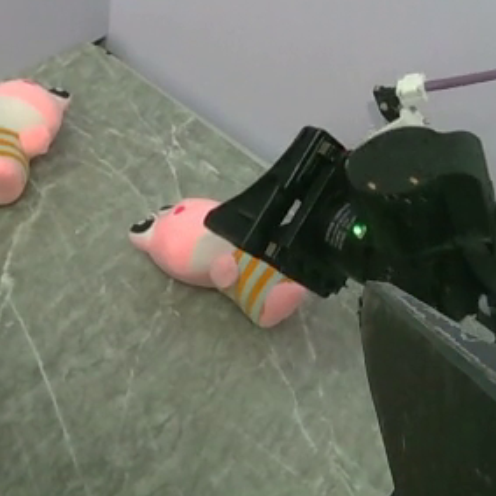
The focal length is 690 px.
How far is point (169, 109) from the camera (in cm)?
97.0
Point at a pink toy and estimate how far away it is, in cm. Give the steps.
Pixel: (183, 248)
Edge pixels: (160, 210), (282, 319)
Size in the image = √((282 − 160)² + (319 − 210)²) = 164 px
Physical size ≈ 17.3 cm
Depth = focal length × physical size ÷ size in the image = 690 × 17.3 ÷ 164 = 72.8 cm
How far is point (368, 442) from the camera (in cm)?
68.5
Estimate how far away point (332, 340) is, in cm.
75.9
